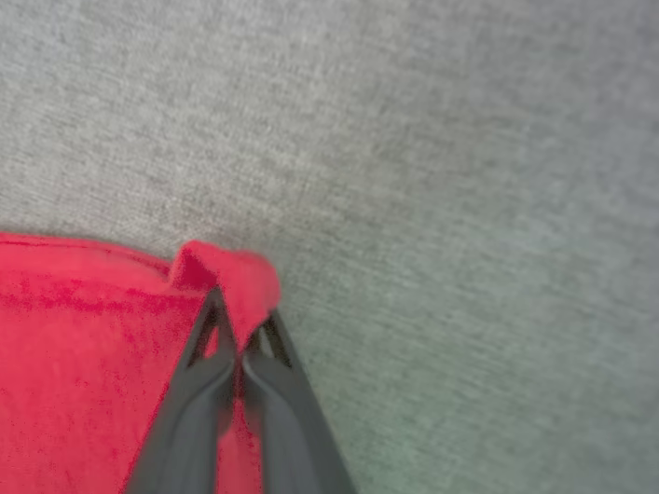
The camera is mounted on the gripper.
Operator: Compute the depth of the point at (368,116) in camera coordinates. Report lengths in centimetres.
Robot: Looks like 10.2 cm.
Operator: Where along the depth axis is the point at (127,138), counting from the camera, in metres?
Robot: It's 0.101 m away.
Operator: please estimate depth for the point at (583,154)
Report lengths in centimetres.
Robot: Roughly 10.4 cm.
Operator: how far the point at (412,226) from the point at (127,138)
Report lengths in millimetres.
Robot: Approximately 67 mm.
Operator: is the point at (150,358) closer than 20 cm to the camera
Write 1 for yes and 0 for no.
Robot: 1
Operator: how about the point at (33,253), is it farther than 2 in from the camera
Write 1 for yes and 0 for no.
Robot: 1
